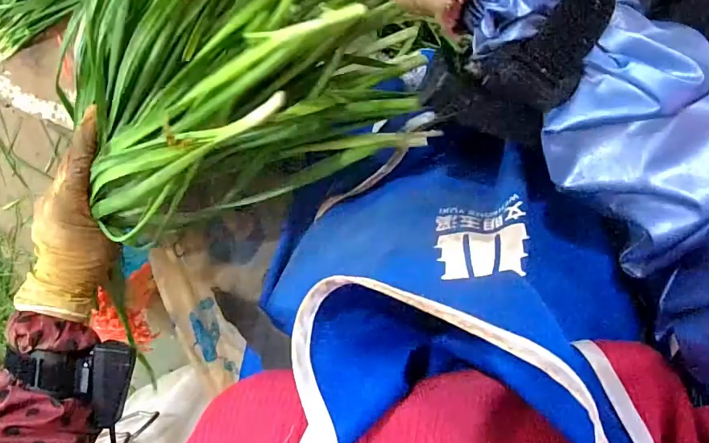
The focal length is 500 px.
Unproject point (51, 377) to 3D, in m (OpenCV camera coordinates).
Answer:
(-0.224, 0.118, 0.308)

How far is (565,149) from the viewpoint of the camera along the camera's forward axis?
203 mm

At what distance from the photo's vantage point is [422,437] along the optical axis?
0.18 m

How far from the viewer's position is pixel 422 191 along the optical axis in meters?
0.31

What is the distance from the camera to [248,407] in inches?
8.46

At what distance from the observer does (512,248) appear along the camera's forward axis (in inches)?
9.92

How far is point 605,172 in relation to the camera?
19.3 cm

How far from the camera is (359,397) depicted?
165 mm

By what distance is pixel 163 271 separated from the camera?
38.3 cm

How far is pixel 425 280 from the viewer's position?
10.10 inches
